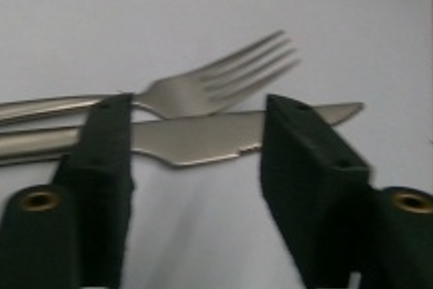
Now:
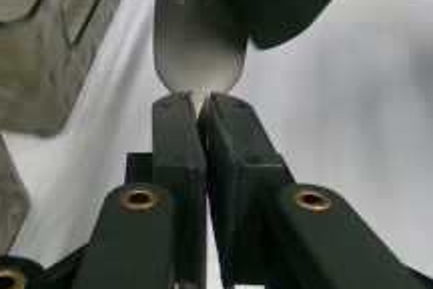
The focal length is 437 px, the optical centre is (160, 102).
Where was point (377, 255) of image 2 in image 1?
on the gripper
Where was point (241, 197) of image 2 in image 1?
on the gripper
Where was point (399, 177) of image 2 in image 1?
out of view
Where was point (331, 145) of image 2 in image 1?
out of view
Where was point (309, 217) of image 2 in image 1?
on the gripper
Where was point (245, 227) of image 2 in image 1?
on the gripper
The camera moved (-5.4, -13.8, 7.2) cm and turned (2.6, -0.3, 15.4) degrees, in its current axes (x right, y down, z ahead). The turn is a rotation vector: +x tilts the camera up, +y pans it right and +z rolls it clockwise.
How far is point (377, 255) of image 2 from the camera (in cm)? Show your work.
Same point in image 1: it moves with the camera, so can't triangulate
Depth by eye ≈ 5.5 cm
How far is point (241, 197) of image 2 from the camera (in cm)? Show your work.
Same point in image 1: it moves with the camera, so can't triangulate
Depth by eye ≈ 7.2 cm
